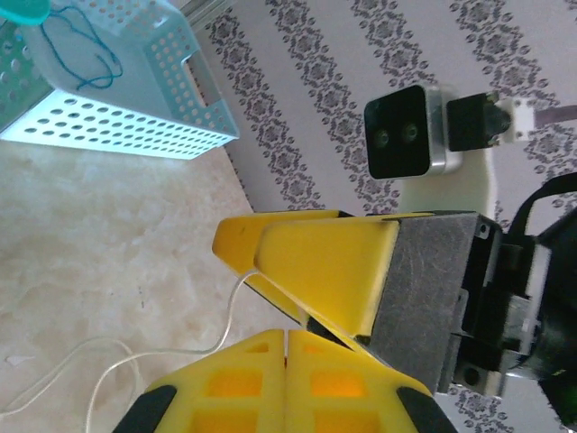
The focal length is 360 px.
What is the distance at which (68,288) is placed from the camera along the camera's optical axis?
272 millimetres

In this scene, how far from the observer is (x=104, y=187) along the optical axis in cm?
34.9

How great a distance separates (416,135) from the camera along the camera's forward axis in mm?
160

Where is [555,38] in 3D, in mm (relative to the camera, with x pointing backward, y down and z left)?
(-533, -275, -415)

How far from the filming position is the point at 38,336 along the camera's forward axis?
0.781 feet

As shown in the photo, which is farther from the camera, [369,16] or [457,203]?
[369,16]

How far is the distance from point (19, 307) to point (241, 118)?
1.841 feet

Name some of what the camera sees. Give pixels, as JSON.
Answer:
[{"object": "cable", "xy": [135, 356]}]

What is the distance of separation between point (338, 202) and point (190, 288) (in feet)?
1.170

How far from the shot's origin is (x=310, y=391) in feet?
0.209

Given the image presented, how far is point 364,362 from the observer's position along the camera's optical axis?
7.4 cm

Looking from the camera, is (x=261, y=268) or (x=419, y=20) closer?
(x=261, y=268)

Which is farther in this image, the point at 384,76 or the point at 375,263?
the point at 384,76

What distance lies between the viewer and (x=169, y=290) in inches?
14.48

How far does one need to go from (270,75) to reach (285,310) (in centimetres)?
62.0

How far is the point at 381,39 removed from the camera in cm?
62.0

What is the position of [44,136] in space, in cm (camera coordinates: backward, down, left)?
(-29.0, -6.8, 19.7)

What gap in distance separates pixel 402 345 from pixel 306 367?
41 mm
